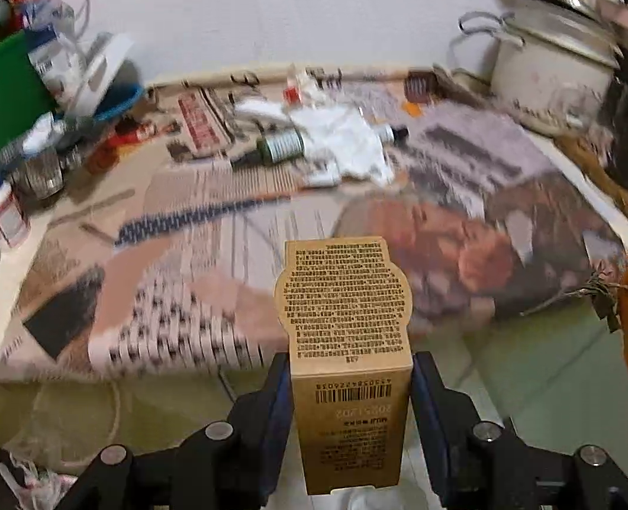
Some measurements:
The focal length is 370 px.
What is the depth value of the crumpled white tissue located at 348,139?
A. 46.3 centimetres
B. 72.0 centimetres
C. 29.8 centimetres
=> A
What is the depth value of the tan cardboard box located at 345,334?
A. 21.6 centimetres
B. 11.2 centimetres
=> B
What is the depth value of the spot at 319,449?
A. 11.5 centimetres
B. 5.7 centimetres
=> A
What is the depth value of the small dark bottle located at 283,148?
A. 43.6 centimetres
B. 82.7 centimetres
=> A
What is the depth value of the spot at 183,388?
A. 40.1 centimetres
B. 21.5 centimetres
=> A
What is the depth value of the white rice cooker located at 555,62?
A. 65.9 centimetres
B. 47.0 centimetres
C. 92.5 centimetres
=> B
